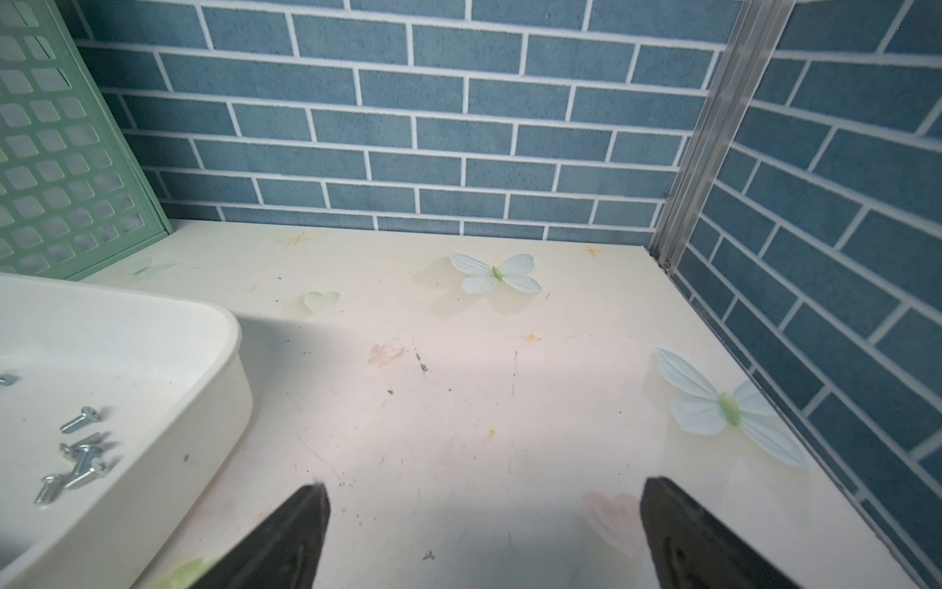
Ignoring left-right and up-down, how far ahead of the fingers along the approach axis is the small screw near (90, 415)? Reply in plain English.
The small screw near (90, 415): 10.0 centimeters.
The small screw near (90, 415) is to the right of the end effector, true? Yes or no?
no
